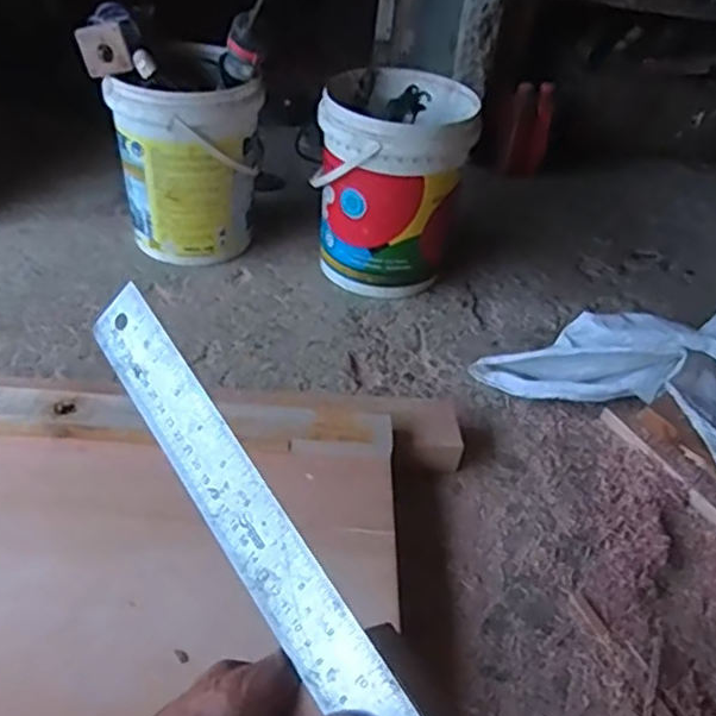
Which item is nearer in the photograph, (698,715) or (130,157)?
(698,715)

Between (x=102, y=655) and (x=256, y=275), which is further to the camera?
(x=256, y=275)

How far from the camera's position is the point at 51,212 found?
1783 millimetres

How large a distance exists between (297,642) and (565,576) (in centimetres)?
82.4

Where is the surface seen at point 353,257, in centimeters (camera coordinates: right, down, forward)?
(-1.2, -19.7, 155.0)

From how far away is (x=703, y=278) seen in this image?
1785 millimetres

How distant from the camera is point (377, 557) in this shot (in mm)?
989

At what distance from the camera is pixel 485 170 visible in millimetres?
2097

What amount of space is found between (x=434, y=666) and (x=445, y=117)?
3.528 ft

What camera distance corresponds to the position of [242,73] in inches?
58.81

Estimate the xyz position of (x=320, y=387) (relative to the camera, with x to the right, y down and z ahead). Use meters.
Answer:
(-0.071, 0.059, 1.352)

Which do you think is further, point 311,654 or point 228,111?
point 228,111

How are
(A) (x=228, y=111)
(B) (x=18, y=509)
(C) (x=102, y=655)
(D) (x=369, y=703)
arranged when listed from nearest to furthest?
(D) (x=369, y=703) < (C) (x=102, y=655) < (B) (x=18, y=509) < (A) (x=228, y=111)

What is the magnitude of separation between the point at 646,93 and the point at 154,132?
136.9 cm

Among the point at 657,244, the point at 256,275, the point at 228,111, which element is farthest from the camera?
the point at 657,244

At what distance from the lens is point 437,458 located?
1172 millimetres

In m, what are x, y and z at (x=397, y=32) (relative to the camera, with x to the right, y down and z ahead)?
(0.128, -1.098, 2.725)

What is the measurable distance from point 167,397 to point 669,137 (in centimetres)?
216.8

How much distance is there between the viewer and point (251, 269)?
167.1 cm

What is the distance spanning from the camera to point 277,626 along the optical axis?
0.336 meters

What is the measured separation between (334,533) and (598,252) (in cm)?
114.2

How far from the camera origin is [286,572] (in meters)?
0.339

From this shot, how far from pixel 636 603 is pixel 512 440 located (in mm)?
348
